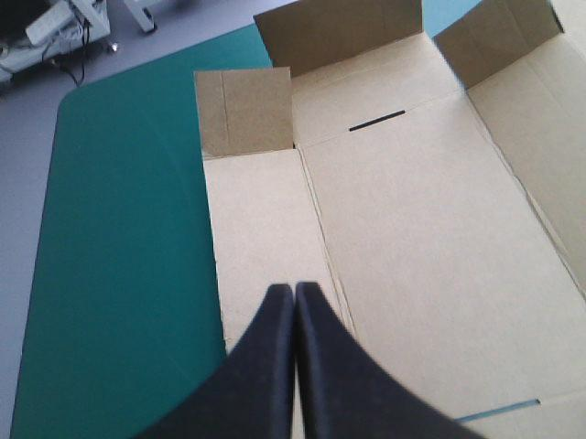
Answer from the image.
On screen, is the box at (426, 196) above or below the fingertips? above
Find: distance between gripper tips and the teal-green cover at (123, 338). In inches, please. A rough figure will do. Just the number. 14
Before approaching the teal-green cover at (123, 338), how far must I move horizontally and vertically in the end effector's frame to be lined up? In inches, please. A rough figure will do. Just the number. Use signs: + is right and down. [-6, 8]
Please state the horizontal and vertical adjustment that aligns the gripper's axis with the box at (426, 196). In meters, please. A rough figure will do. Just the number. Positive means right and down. [0.13, 0.07]
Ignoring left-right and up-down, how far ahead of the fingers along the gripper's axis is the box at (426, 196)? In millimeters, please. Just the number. 286
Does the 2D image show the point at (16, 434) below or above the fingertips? below
